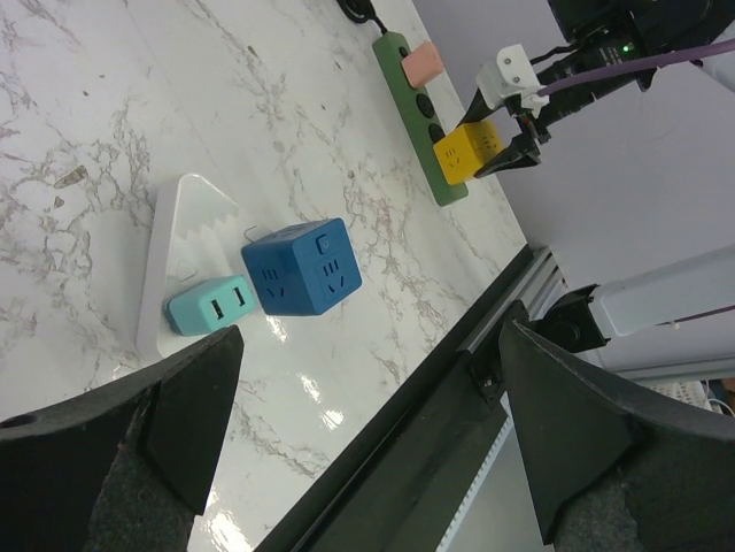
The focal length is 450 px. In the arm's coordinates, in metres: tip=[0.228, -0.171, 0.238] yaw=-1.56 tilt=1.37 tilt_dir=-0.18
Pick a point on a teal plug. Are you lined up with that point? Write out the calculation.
Teal plug: at (208, 307)
Going straight down, the gripper lands at: (150, 407)
Offset right in the image ≈ 0.001 m
Offset up in the image ≈ 0.051 m
Image right, in the arm's axes = (cos(yaw), sin(yaw)) = (cos(-1.56), sin(-1.56)) = (0.011, -1.000)
Image up, in the arm's axes = (-sin(yaw), cos(yaw)) = (1.000, 0.011)
Move = offset right × image right + offset up × image up = 0.001 × (0.011, -1.000) + 0.051 × (1.000, 0.011) = (0.051, 0.000) m
Goal = tip + move = (0.228, -0.171) + (0.051, 0.000) = (0.279, -0.171) m
Length of the move = √(0.051² + 0.000²) = 0.051 m
Lined up (within 0.02 m)? 0.051 ≥ 0.02, so no
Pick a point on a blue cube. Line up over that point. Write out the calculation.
Blue cube: at (302, 267)
Going straight down, the gripper lands at: (150, 407)
Offset right in the image ≈ 0.058 m
Offset up in the image ≈ 0.091 m
Image right, in the arm's axes = (cos(yaw), sin(yaw)) = (cos(-1.56), sin(-1.56)) = (0.011, -1.000)
Image up, in the arm's axes = (-sin(yaw), cos(yaw)) = (1.000, 0.011)
Move = offset right × image right + offset up × image up = 0.058 × (0.011, -1.000) + 0.091 × (1.000, 0.011) = (0.092, -0.057) m
Goal = tip + move = (0.228, -0.171) + (0.092, -0.057) = (0.320, -0.228) m
Length of the move = √(0.092² + (-0.057)²) = 0.108 m
Already lined up (within 0.02 m)? 0.108 ≥ 0.02, so no
